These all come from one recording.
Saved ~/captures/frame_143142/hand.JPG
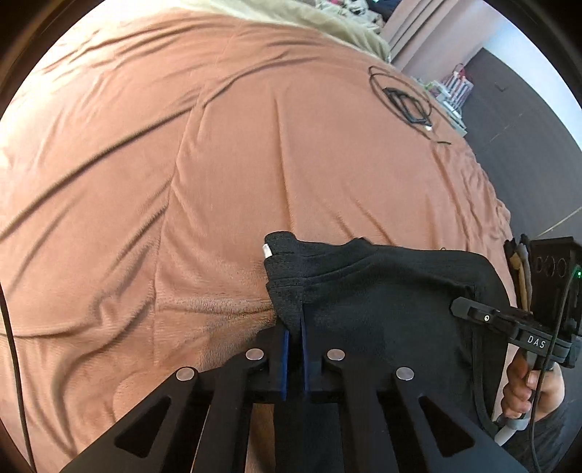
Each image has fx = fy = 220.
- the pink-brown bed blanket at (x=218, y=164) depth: 16 cm.
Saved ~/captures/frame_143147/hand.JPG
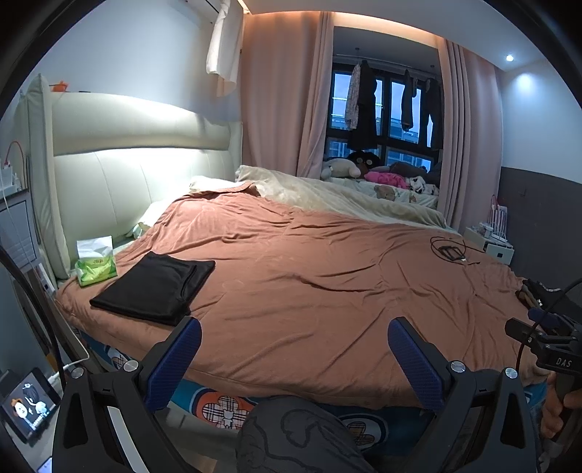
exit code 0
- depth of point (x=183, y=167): 106 cm.
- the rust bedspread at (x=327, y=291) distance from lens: 54 cm.
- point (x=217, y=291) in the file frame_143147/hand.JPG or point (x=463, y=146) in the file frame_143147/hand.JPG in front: Point (x=217, y=291) in the file frame_143147/hand.JPG.
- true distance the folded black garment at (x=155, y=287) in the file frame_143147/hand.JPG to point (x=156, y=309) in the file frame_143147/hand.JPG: 10 cm.
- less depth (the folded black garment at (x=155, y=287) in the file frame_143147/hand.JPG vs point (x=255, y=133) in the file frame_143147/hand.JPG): The folded black garment at (x=155, y=287) in the file frame_143147/hand.JPG.
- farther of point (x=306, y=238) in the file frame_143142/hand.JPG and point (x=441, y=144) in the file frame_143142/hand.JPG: Point (x=441, y=144) in the file frame_143142/hand.JPG.
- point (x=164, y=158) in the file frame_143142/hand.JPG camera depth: 15 cm.
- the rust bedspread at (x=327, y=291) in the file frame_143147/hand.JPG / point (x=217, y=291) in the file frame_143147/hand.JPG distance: 27 cm.
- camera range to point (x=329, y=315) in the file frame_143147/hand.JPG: 45 cm.
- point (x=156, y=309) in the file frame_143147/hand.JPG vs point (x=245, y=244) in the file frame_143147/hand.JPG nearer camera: Point (x=156, y=309) in the file frame_143147/hand.JPG.
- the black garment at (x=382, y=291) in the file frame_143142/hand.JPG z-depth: 15 cm.
